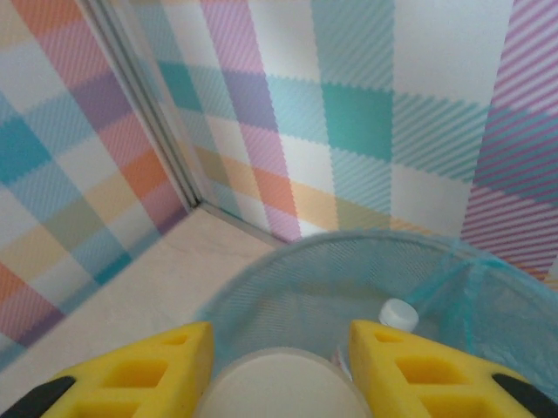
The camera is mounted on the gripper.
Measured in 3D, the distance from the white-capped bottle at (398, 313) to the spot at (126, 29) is 61.5 cm.
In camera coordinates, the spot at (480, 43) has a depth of 26.2 cm.
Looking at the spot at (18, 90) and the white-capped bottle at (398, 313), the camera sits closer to the white-capped bottle at (398, 313).
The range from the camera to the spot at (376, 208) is 46.2 cm.
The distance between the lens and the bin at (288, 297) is 32.0 cm.
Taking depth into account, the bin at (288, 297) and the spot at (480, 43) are 26.3 cm apart.
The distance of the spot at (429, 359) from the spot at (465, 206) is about 34.6 cm.
